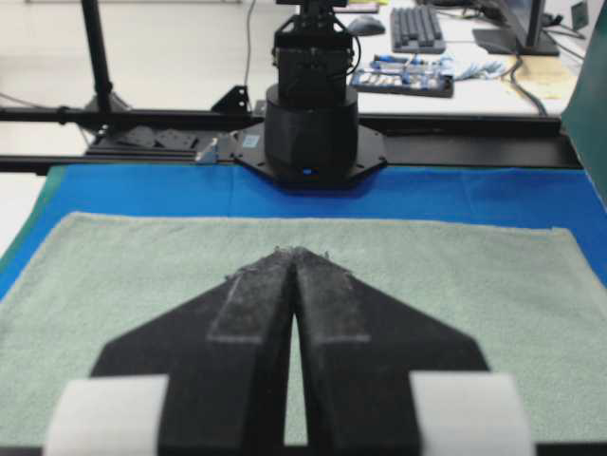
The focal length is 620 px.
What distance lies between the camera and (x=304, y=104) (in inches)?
23.00

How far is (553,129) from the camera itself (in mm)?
733
